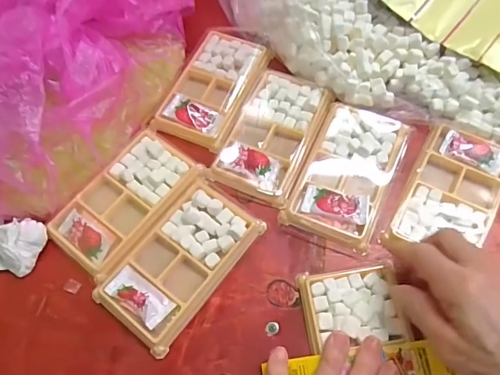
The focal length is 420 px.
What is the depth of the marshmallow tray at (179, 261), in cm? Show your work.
Endpoints: (238, 206), (125, 326)
Actual size: about 14.1 cm
Size in pixels = sqrt((238 - 125)^2 + (326 - 206)^2) = 165 px
Distance = focal length * actual size / size in pixels = 420 * 14.1 / 165 = 35.9 cm
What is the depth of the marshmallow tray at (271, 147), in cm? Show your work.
Endpoints: (297, 77), (242, 193)
Actual size: about 12.4 cm
Size in pixels = sqrt((297 - 242)^2 + (193 - 77)^2) = 128 px
Distance = focal length * actual size / size in pixels = 420 * 12.4 / 128 = 40.7 cm
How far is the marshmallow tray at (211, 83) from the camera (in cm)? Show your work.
Endpoints: (241, 37), (183, 138)
Actual size: about 12.2 cm
Size in pixels = sqrt((241 - 183)^2 + (138 - 37)^2) = 116 px
Distance = focal length * actual size / size in pixels = 420 * 12.2 / 116 = 44.2 cm
